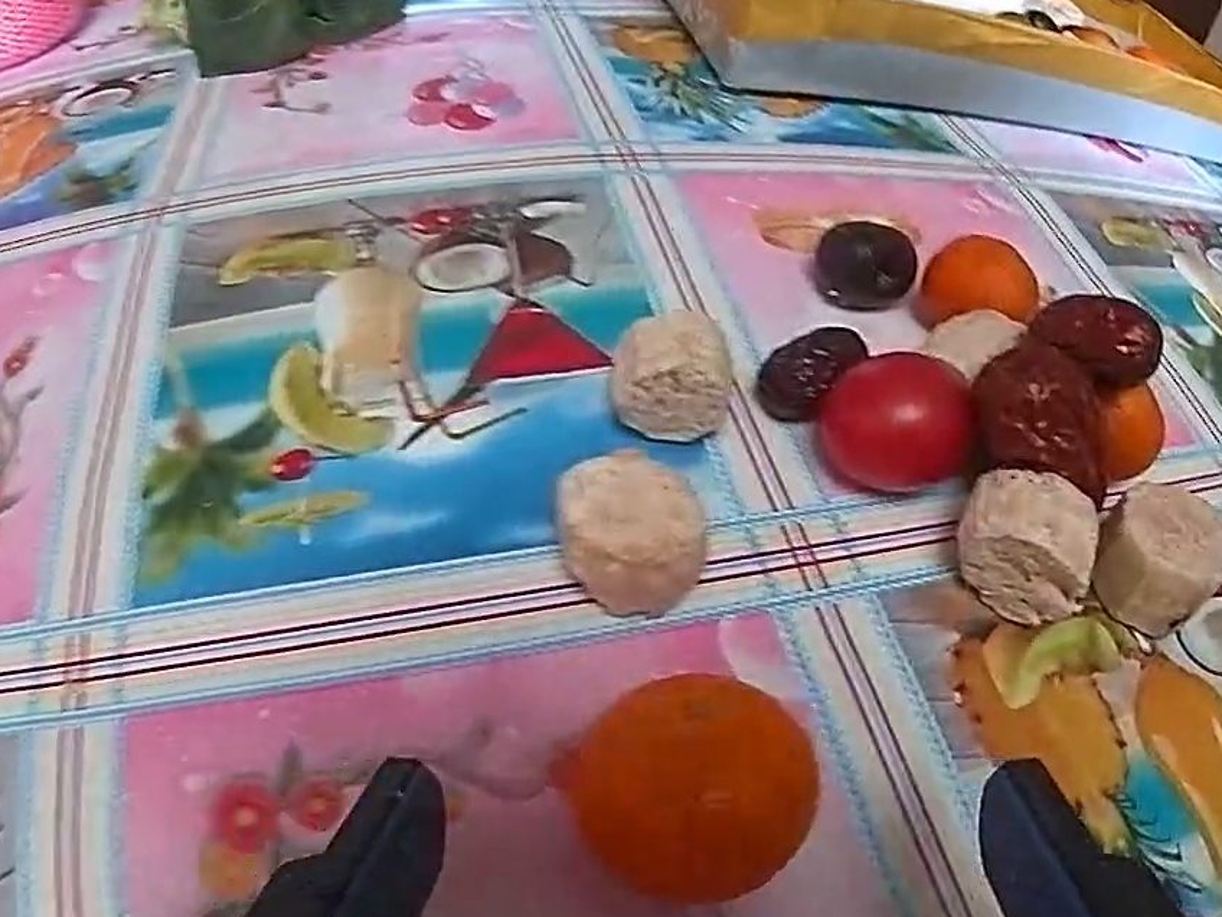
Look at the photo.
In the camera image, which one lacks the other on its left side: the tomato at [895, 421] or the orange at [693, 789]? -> the orange
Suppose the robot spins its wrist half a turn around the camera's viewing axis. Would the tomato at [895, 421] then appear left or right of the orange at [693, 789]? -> left
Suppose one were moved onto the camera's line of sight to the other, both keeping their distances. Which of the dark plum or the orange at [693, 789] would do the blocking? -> the orange
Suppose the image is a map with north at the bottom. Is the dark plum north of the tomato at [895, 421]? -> no
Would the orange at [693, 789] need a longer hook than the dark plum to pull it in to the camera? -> no
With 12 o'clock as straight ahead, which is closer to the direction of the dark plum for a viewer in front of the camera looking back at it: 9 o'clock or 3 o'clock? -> 9 o'clock
